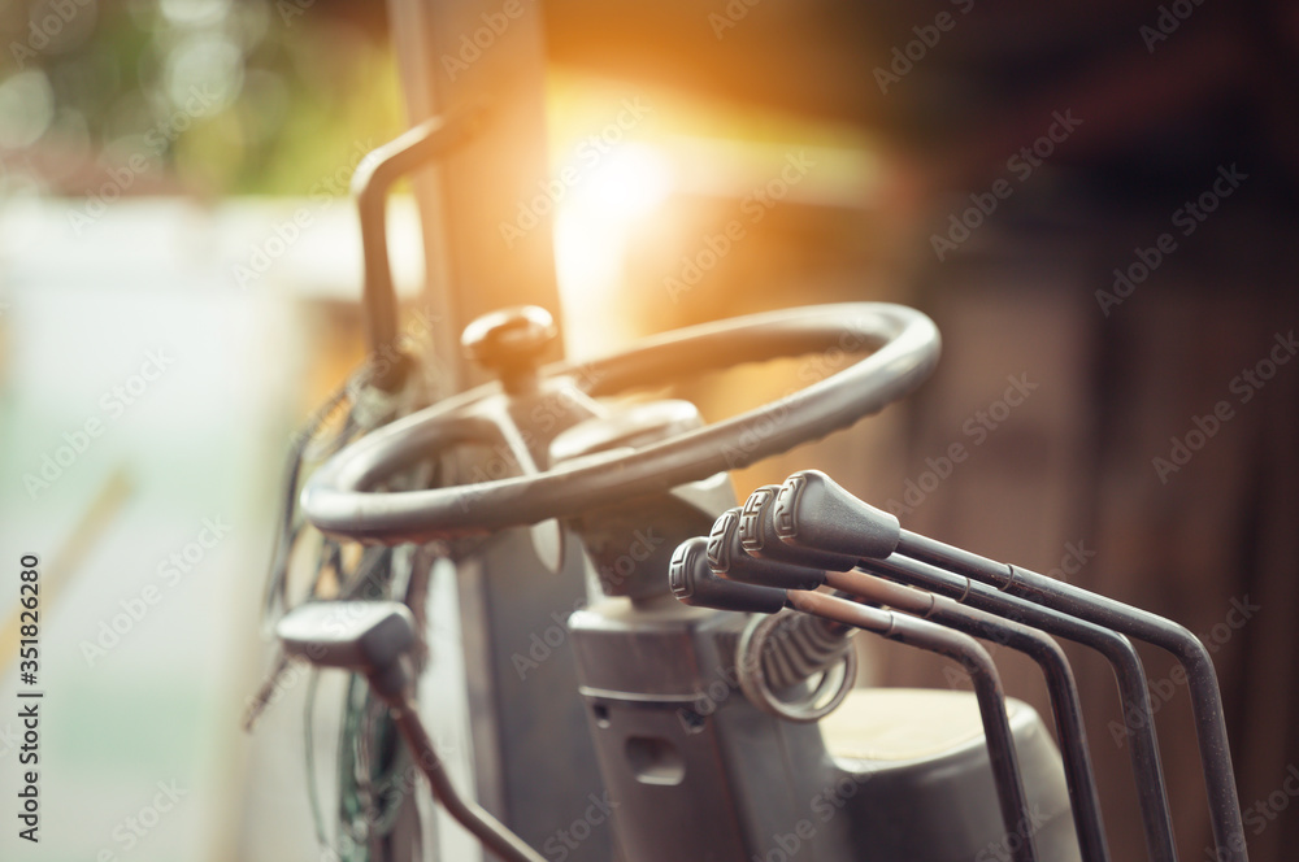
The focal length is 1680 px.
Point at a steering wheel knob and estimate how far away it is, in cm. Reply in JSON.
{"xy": [511, 343], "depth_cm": 90.8}
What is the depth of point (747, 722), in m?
0.836
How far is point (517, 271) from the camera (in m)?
1.219
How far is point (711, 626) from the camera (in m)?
0.833
